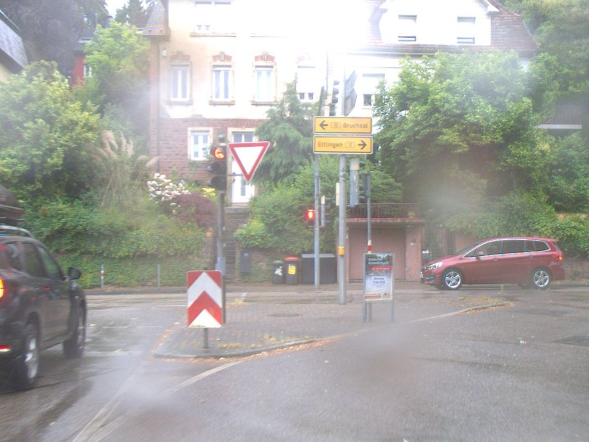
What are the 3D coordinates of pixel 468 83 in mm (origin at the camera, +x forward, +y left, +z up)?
(34824, -7371, 5528)

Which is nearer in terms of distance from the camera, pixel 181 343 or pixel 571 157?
pixel 181 343

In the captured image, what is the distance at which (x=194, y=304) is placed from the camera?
37.9 ft

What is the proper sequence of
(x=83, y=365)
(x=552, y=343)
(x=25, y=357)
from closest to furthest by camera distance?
(x=25, y=357), (x=83, y=365), (x=552, y=343)

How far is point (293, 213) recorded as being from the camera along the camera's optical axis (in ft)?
112

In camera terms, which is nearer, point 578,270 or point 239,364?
point 239,364

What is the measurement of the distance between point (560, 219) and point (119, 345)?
25.4 m

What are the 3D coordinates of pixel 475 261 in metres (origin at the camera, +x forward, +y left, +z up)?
(25.40, -5.62, -1.21)

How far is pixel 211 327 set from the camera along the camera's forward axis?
1392 centimetres

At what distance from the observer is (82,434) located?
6.47 meters

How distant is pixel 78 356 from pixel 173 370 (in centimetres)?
221

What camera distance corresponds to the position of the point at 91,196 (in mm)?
34872

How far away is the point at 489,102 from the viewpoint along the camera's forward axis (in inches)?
1394

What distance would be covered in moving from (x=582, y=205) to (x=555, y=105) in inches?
230

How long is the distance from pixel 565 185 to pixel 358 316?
2427 centimetres

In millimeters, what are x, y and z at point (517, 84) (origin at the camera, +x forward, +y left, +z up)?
(35316, -9585, 5563)

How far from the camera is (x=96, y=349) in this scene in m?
11.2

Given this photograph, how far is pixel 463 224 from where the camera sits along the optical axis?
33104 mm

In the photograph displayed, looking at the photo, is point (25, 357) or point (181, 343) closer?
point (25, 357)

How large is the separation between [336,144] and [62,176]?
59.5ft

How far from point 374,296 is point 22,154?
70.8ft

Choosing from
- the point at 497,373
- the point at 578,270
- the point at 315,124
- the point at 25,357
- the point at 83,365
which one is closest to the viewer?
the point at 25,357

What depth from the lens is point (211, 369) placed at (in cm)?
957
